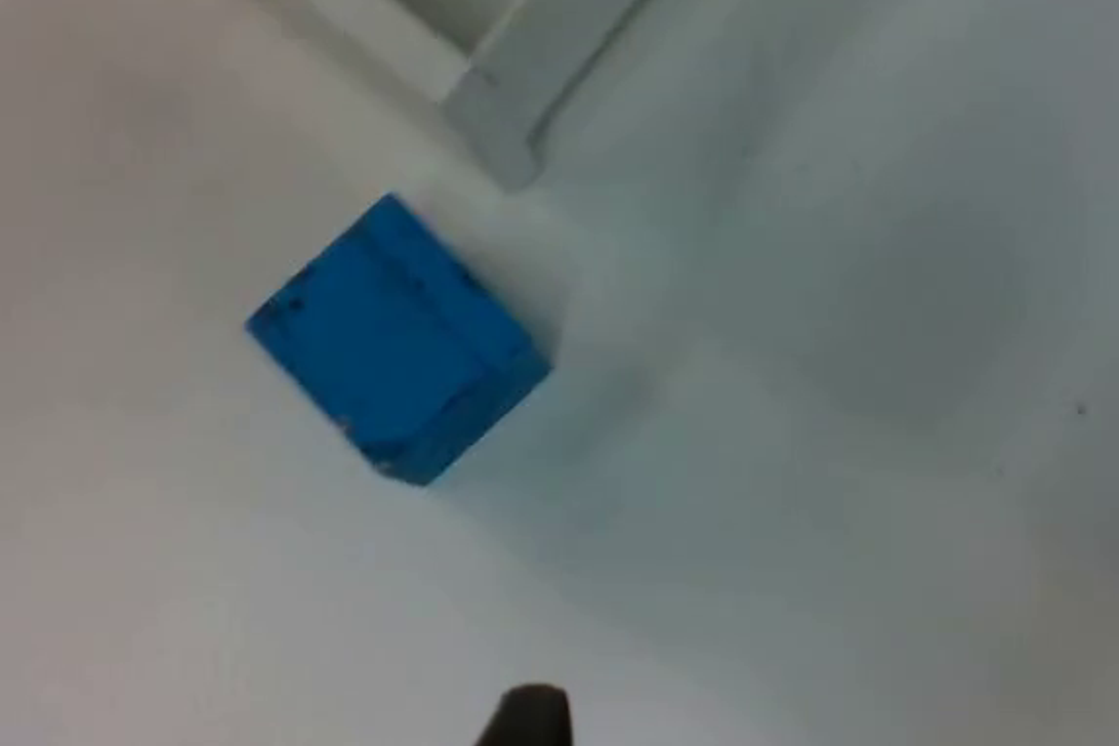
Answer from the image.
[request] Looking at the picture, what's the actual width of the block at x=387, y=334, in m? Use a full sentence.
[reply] Side to side, the width of the block at x=387, y=334 is about 0.064 metres.
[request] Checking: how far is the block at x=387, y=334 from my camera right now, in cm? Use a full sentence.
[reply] The block at x=387, y=334 sits 28.3 centimetres from the camera.
